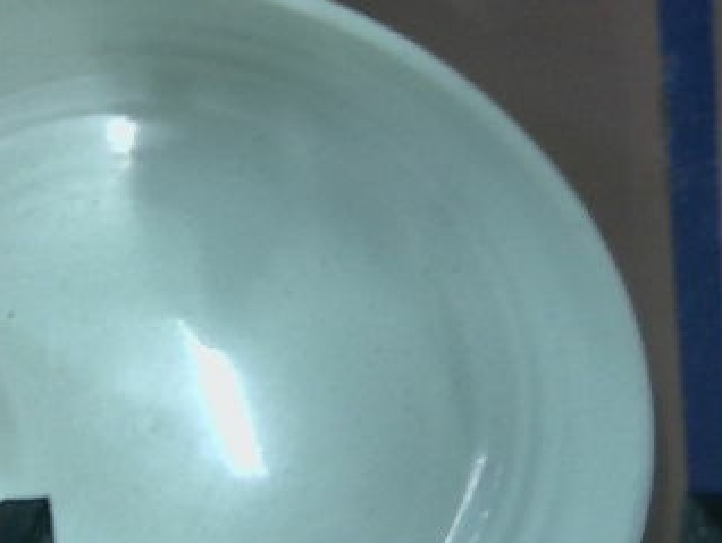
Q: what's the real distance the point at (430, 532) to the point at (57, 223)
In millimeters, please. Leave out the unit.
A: 101
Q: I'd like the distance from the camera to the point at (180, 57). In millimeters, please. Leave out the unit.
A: 184
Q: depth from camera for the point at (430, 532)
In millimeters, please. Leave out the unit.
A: 227
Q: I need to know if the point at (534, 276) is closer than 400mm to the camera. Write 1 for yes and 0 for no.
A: 1
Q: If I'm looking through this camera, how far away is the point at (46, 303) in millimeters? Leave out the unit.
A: 209
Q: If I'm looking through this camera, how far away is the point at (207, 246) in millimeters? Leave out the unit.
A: 204
